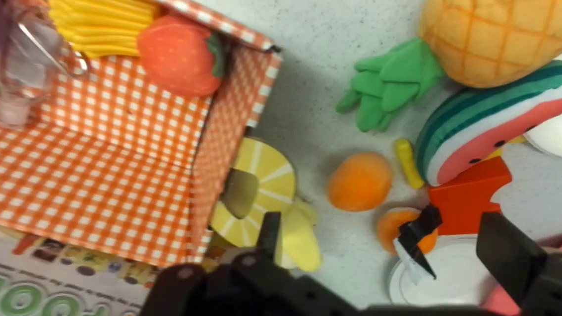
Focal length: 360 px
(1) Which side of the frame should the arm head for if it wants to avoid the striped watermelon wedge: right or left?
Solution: Left.
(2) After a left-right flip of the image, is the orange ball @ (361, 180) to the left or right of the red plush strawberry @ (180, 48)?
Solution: Left.
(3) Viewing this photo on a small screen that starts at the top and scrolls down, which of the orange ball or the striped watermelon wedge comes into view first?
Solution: The striped watermelon wedge.
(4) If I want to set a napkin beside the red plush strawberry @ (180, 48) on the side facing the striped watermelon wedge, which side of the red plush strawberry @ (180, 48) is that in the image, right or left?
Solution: Right.
